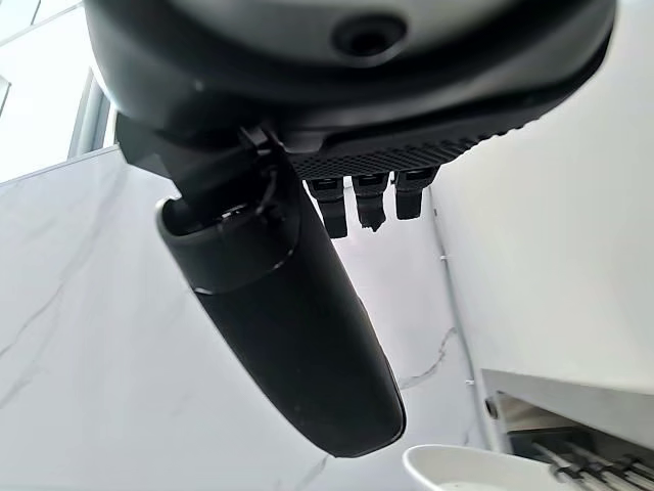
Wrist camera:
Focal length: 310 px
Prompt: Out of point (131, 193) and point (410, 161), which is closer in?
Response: Closer: point (410, 161)

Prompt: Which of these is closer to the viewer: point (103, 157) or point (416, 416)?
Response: Looks like point (416, 416).

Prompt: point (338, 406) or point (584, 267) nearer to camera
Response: Point (338, 406) is the nearer one.

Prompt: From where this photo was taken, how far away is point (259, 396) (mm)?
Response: About 571 mm from the camera.

